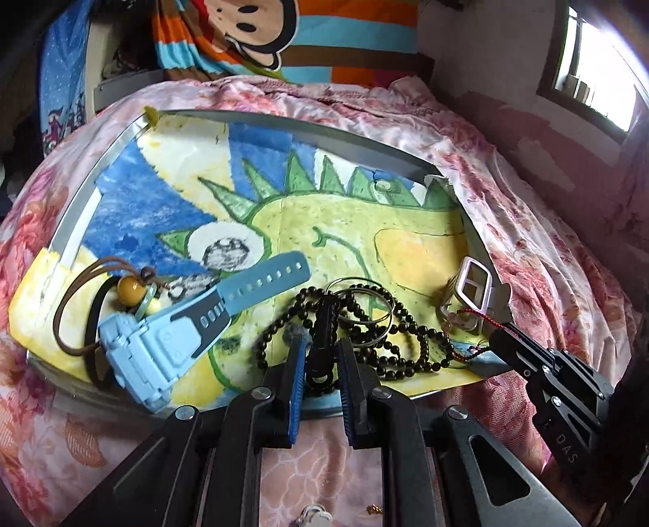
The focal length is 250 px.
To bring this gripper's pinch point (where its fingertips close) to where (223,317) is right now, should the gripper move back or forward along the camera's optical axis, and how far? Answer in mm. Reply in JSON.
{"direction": "back", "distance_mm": 19}

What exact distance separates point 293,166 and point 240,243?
4.11 inches

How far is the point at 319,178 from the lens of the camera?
224 millimetres

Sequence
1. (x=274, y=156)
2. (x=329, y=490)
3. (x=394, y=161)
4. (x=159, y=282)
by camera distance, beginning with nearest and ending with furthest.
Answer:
(x=329, y=490)
(x=159, y=282)
(x=274, y=156)
(x=394, y=161)

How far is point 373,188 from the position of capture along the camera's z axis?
246 mm

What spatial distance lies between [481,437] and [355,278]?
0.139 metres

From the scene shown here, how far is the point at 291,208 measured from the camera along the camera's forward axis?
0.195m

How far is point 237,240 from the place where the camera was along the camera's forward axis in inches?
6.49

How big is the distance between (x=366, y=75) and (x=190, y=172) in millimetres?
1427

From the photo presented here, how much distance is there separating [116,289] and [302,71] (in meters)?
1.423

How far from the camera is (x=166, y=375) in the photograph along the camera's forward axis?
73 millimetres

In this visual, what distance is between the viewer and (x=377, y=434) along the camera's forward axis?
0.064m

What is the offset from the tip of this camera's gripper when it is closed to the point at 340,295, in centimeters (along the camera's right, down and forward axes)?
(1.3, -2.6, 3.2)

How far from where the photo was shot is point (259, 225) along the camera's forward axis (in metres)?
0.177

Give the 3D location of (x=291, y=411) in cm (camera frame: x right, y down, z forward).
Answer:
(-0.9, 4.2, 7.3)

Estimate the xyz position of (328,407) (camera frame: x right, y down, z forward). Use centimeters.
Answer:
(0.4, 6.3, 11.4)

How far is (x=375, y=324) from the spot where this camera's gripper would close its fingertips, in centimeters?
4.3

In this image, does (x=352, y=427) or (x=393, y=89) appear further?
(x=393, y=89)

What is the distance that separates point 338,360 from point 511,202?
29.11 inches

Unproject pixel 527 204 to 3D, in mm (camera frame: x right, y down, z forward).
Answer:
(652, -247, 556)

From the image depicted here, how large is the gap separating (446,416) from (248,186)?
0.205 meters

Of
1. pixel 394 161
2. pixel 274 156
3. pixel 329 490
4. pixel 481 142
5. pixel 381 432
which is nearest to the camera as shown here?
pixel 381 432

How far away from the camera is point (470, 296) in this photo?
0.174m

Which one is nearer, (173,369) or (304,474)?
(173,369)

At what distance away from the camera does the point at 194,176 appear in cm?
18.1

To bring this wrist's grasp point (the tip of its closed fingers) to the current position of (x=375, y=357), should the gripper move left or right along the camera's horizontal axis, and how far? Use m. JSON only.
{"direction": "right", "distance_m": 0.032}

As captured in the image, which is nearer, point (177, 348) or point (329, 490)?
point (177, 348)
